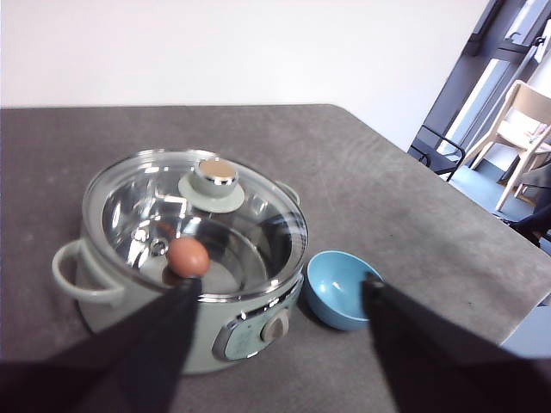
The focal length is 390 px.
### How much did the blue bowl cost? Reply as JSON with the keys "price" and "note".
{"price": null, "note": "I can't tell the bowl's price from a photo."}

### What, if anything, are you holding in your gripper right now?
I don't appear to be holding anything.

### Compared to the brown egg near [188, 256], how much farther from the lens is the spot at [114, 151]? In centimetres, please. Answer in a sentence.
Compared with the brown egg near [188, 256], the spot at [114, 151] is farther from the lens by 24.1cm.

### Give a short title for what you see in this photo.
Lidded pot and blue bowl on table

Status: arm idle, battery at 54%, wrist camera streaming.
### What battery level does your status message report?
The battery is at 54%.

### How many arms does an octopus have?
Eight arms

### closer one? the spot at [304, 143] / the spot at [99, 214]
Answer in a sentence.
Comparing the spot at [304, 143] with the spot at [99, 214], the nearer to the camera is the spot at [99, 214].

